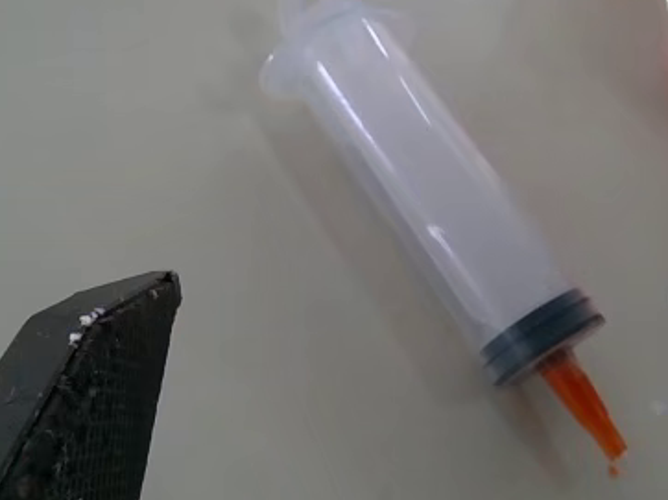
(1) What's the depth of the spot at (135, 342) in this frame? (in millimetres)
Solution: 84 mm
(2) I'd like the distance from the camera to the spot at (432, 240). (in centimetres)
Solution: 20.5 cm
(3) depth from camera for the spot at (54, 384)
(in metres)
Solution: 0.066 m
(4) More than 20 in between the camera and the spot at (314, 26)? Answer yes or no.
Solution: no
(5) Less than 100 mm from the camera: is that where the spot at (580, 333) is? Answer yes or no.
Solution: no
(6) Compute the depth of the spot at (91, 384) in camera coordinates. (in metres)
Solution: 0.072 m
